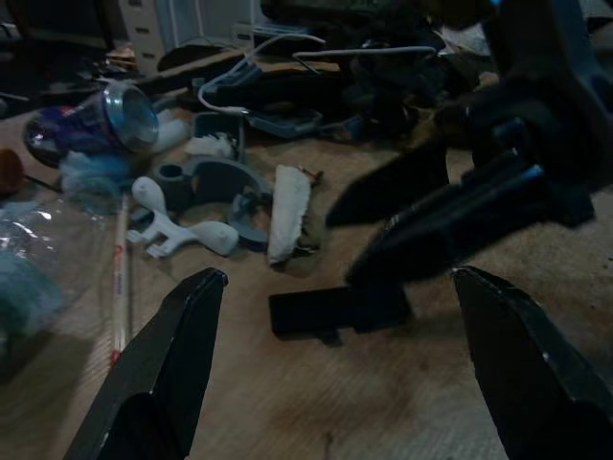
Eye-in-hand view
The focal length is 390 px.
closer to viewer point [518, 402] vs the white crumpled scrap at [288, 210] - Point [518, 402]
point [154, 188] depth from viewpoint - 0.307 meters
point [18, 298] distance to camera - 0.200 meters
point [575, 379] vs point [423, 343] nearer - Point [575, 379]
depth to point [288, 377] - 0.208 meters
